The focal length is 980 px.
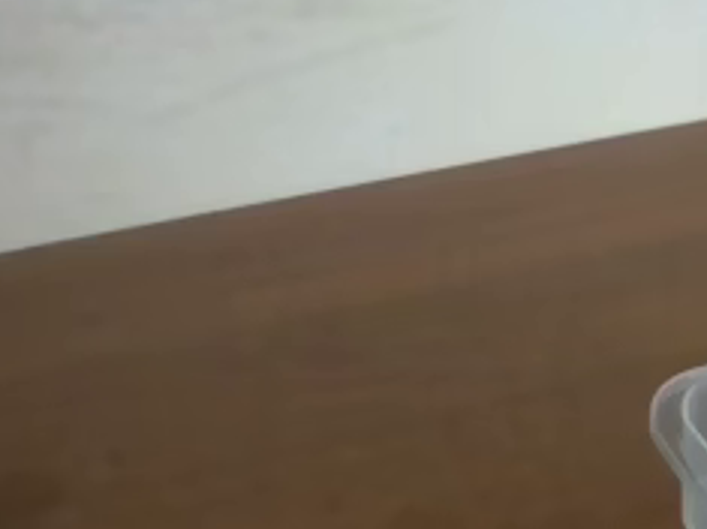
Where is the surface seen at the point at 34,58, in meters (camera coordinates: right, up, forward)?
(-0.184, 0.119, 0.585)

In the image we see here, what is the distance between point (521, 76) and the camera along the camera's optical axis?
63.5 cm

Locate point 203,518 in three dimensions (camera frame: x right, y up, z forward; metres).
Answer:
(-0.057, -0.098, 0.376)

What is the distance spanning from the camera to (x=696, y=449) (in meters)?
0.228

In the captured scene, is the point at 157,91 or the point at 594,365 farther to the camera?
the point at 157,91

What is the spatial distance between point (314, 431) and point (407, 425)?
40 mm

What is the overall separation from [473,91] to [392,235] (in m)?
0.126

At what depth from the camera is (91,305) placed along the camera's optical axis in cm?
54.8

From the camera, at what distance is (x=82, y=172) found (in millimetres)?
617

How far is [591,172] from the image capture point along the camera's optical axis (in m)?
0.616

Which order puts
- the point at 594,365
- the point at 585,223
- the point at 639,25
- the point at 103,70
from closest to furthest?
1. the point at 594,365
2. the point at 585,223
3. the point at 103,70
4. the point at 639,25

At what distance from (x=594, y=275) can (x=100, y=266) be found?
288 millimetres

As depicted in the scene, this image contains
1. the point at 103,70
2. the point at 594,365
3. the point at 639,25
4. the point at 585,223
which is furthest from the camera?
the point at 639,25

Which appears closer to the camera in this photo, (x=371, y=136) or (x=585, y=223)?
(x=585, y=223)

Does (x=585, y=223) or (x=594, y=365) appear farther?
(x=585, y=223)

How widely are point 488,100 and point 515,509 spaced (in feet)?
1.136

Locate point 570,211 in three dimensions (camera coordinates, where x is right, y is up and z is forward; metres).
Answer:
(0.129, 0.031, 0.572)

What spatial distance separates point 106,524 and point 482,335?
0.192 meters

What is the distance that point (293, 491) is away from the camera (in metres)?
0.383

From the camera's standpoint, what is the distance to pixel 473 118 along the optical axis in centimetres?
64.2

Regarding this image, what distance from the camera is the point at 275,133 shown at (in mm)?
626

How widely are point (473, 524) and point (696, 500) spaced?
0.134 metres

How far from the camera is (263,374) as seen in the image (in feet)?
1.514
